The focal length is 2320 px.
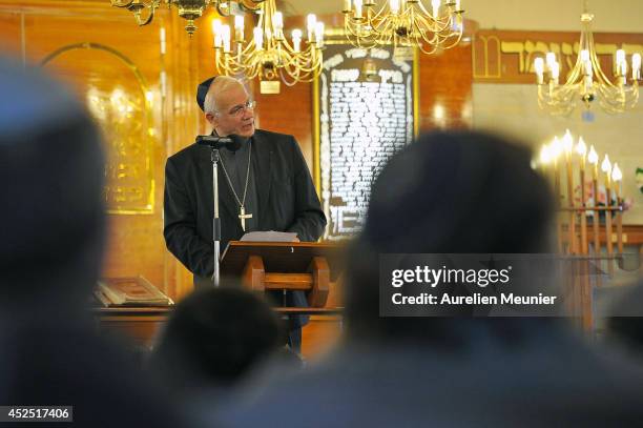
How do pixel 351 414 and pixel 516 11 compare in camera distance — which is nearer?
pixel 351 414

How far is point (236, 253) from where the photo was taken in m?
7.83

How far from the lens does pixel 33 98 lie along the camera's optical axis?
204 cm

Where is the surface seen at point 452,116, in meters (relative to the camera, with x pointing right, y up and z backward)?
(1.25, 0.93, -22.18)

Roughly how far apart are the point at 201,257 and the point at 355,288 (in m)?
6.18

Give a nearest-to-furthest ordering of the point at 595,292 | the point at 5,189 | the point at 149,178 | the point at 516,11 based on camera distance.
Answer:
the point at 5,189 < the point at 595,292 < the point at 149,178 < the point at 516,11

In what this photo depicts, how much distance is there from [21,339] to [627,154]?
70.6 feet

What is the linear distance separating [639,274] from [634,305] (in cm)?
14

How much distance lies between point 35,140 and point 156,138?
57.5 feet

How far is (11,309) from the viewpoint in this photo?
208 cm

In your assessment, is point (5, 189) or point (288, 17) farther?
point (288, 17)

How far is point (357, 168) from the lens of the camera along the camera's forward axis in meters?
20.9

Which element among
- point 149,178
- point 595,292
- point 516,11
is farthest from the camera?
point 516,11

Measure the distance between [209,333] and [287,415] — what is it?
32 centimetres

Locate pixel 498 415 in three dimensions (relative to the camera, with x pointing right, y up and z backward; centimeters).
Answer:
(18, -20, -230)

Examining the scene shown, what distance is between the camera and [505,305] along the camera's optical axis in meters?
2.49

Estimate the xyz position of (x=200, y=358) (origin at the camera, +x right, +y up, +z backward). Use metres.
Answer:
(-0.13, -0.16, -2.53)

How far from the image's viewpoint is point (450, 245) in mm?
2306

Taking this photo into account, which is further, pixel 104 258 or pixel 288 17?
pixel 288 17

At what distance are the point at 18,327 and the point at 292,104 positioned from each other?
19388 millimetres

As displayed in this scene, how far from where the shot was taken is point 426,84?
2188cm

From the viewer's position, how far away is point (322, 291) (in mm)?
8073

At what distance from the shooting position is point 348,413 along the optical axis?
7.48 ft
